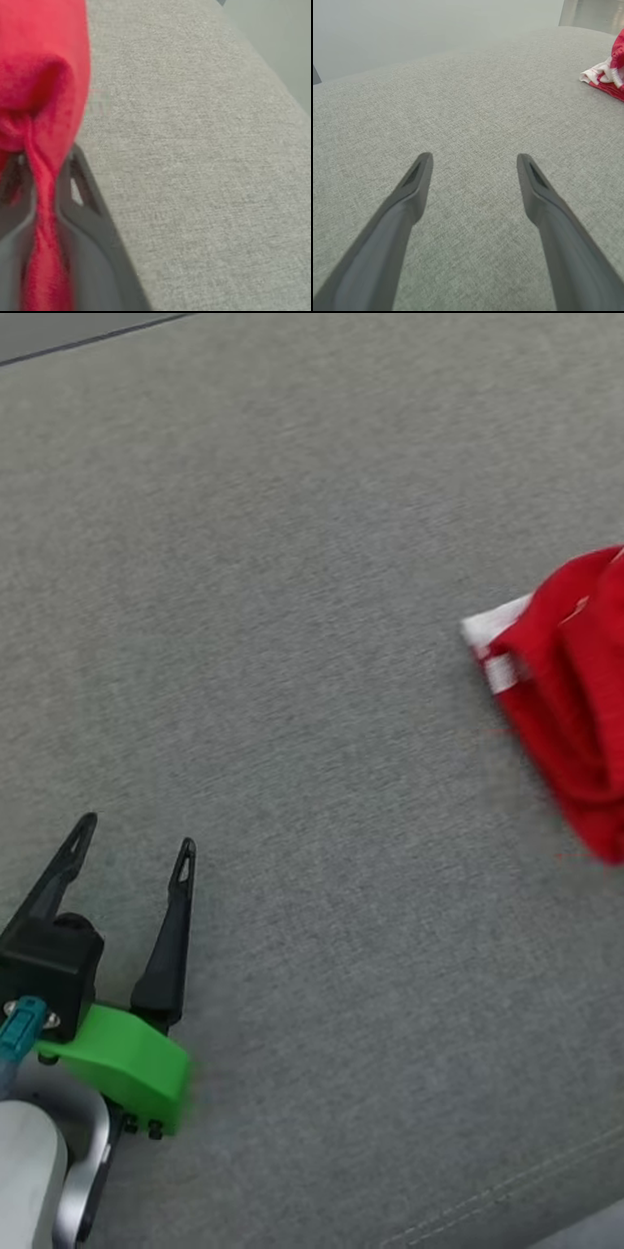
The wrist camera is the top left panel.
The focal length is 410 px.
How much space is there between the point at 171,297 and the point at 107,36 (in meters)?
0.158

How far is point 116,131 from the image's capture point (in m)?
0.215

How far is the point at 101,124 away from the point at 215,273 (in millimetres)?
85

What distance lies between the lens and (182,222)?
0.670 ft

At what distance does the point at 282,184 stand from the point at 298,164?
2.4 centimetres

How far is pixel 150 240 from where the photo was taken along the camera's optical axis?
0.622 ft

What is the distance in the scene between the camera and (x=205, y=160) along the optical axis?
0.234 meters

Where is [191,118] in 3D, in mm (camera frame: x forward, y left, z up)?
(248, -19, 21)

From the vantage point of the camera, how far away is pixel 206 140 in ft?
0.800

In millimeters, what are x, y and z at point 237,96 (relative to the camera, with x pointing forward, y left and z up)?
(281, -49, 37)

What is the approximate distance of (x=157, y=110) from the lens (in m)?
0.239

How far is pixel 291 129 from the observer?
0.285m

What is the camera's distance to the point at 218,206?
22.0 centimetres

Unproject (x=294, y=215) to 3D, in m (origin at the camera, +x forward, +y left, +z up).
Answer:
(0.241, -0.068, -0.030)

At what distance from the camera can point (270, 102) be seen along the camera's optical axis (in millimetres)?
293
